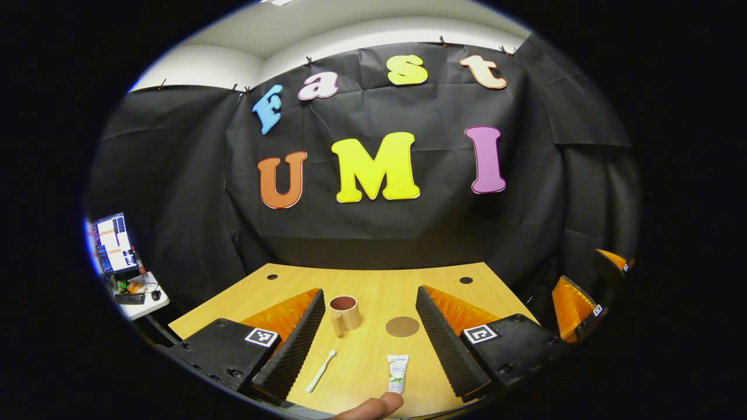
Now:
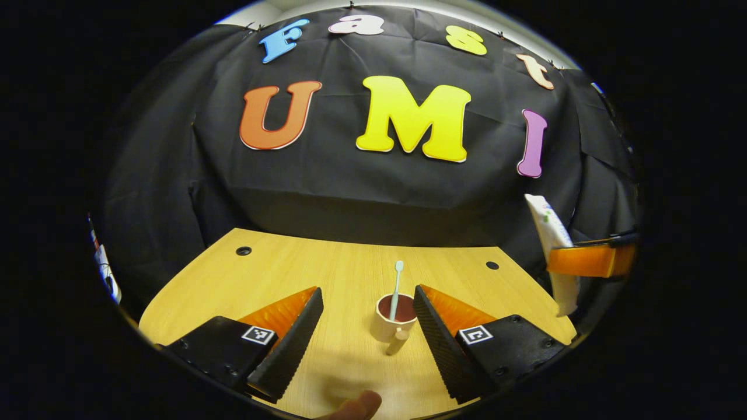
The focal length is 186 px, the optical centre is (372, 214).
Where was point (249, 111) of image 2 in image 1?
[264, 179]
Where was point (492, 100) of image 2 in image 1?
[437, 130]
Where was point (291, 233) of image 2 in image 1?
[306, 265]
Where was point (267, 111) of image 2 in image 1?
[276, 179]
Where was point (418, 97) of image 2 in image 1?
[371, 152]
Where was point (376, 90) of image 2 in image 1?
[341, 154]
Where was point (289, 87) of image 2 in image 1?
[286, 158]
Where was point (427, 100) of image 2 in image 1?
[378, 152]
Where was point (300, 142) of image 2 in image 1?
[301, 201]
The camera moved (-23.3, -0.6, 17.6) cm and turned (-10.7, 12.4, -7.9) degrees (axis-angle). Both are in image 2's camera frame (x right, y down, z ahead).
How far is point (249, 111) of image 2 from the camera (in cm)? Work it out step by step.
Same point in image 1: (264, 179)
Lens distortion: too large to triangulate
Depth ≈ 44.4 cm
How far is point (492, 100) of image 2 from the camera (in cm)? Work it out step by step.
Same point in image 1: (437, 130)
Lens distortion: too large to triangulate
Depth ≈ 41.8 cm
